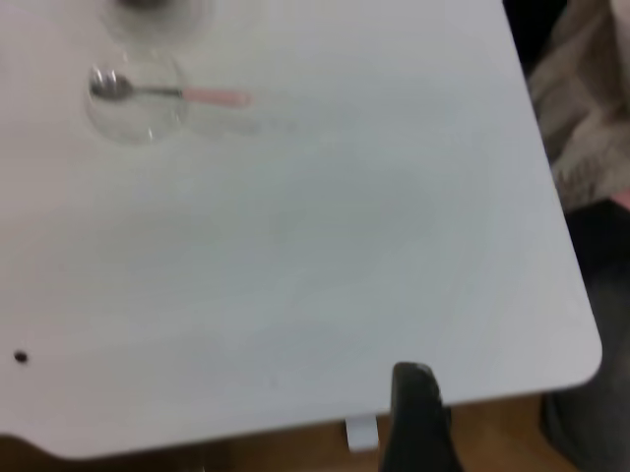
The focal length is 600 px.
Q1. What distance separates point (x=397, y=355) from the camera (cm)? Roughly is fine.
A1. In this image, the depth of point (x=397, y=355) is roughly 45 cm.

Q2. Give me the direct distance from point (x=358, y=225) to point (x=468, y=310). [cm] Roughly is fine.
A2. The Euclidean distance from point (x=358, y=225) to point (x=468, y=310) measures 11 cm.

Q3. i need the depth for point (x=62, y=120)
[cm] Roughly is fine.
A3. In camera coordinates, point (x=62, y=120) has a depth of 51 cm.

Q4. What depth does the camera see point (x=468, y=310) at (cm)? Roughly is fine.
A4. The distance from the camera to point (x=468, y=310) is 47 cm.

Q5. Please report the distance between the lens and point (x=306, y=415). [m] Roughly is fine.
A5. Point (x=306, y=415) appears at a camera distance of 0.44 m.

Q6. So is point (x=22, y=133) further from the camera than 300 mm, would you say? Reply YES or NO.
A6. YES.

